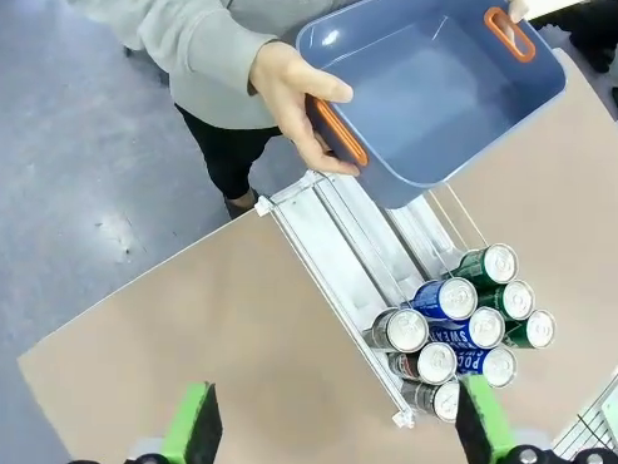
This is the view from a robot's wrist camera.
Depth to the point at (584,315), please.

0.699 m.

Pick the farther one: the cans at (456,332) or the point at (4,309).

The point at (4,309).

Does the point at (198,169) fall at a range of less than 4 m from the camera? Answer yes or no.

Yes.

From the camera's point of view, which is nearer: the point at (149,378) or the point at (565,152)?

The point at (149,378).

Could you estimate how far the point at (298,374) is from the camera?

0.599 m.

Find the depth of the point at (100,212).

1.453 m.

